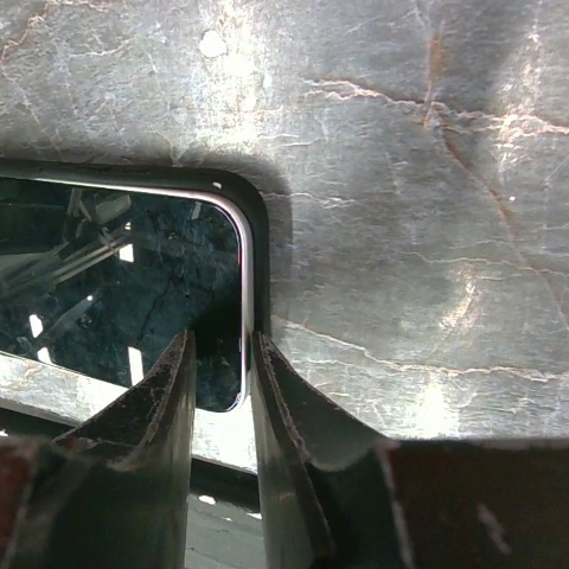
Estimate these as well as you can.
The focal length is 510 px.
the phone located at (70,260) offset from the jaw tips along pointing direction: 3 cm
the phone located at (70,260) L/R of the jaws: left
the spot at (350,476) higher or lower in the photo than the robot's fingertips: lower
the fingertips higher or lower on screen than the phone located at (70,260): lower
